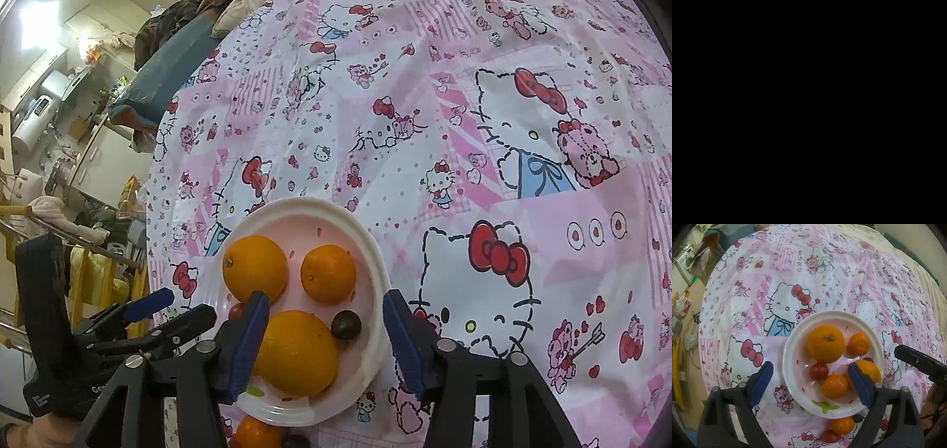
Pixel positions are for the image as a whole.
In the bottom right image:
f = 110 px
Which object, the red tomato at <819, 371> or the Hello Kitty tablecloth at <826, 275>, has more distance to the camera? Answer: Hello Kitty tablecloth
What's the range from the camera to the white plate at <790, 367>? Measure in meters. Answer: 0.159
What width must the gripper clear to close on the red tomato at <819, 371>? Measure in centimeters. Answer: 3.3
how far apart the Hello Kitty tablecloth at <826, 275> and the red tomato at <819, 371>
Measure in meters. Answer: 0.227
